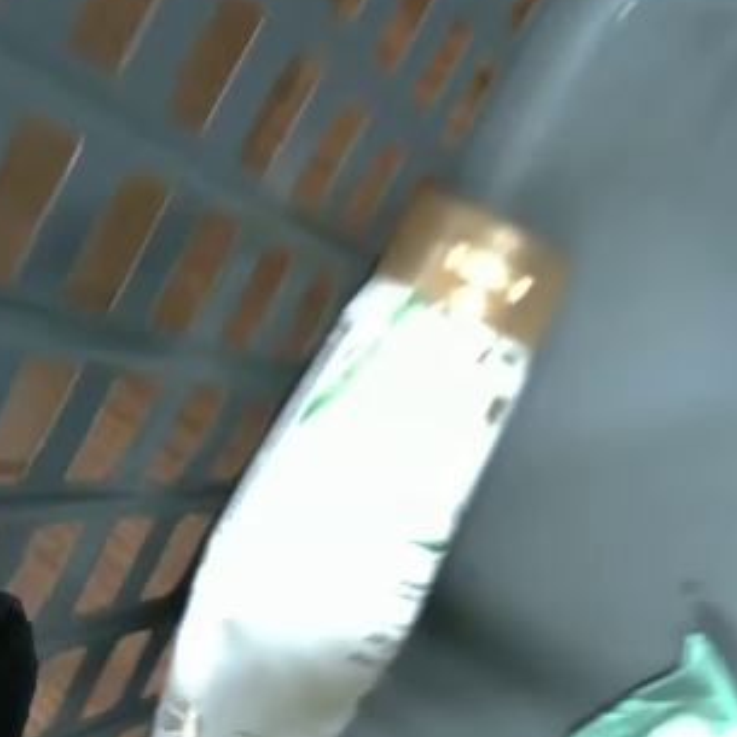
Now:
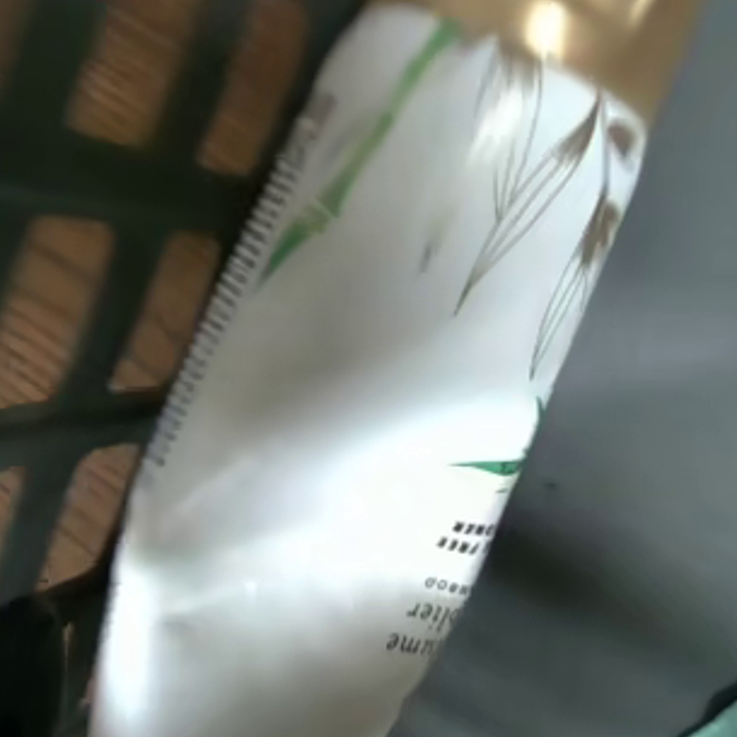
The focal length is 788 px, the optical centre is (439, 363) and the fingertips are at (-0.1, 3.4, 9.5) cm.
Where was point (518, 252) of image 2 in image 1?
[447, 419]
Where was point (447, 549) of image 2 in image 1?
[399, 597]
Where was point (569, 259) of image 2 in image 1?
[479, 424]
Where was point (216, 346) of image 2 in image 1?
[269, 453]
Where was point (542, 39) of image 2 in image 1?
[467, 306]
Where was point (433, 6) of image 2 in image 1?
[411, 282]
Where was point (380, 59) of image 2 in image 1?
[379, 307]
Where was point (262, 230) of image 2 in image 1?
[301, 396]
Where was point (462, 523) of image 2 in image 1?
[407, 580]
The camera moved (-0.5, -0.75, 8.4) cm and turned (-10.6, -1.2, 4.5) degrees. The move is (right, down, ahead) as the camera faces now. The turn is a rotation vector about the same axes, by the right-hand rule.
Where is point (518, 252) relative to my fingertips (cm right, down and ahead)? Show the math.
Match in image 1: (447, 419)
Lens distortion: small
Without the rotation = (447, 419) rotated by (10.6, 1.2, -4.5) degrees = (462, 271)
Parallax in x = 462 − 518 = -56 px
Pixels from centre = 462 − 439 = 23 px
Depth = (focal length × move right − pixels from centre × move ahead) ÷ parallax = (788 × (-0.5) − 23 × 8.4) ÷ (-56) = (-394 − 193.2) ÷ (-56) = -587.2 ÷ (-56) = 10.5 cm
Right of the camera = (x − centre x) × depth ÷ focal length = (518 − 439) × 10.5 ÷ 788 = 1.1 cm
Down from the camera = (y − centre y) × depth ÷ focal length = (252 − 363) × 10.5 ÷ 788 = -1.5 cm
Offset = (right, down, depth) − fingertips = (1.1, -1.5, 10.5) − (-0.1, 3.4, 9.5) = (1.2, -4.9, 1.0) cm
Between the fingers? no
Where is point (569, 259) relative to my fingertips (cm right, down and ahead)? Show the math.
Match in image 1: (479, 424)
Lens distortion: small
Without the rotation = (479, 424) rotated by (10.6, 1.2, -4.5) degrees = (495, 274)
Parallax in x = 495 − 569 = -74 px
Pixels from centre = 495 − 439 = 56 px
Depth = (focal length × move right − pixels from centre × move ahead) ÷ parallax = (788 × (-0.5) − 56 × 8.4) ÷ (-74) = (-394 − 470.4) ÷ (-74) = -864.4 ÷ (-74) = 11.7 cm
Right of the camera = (x − centre x) × depth ÷ focal length = (569 − 439) × 11.7 ÷ 788 = 1.9 cm
Down from the camera = (y − centre y) × depth ÷ focal length = (259 − 363) × 11.7 ÷ 788 = -1.5 cm
Offset = (right, down, depth) − fingertips = (1.9, -1.5, 11.7) − (-0.1, 3.4, 9.5) = (2.0, -4.9, 2.2) cm
Between the fingers? no
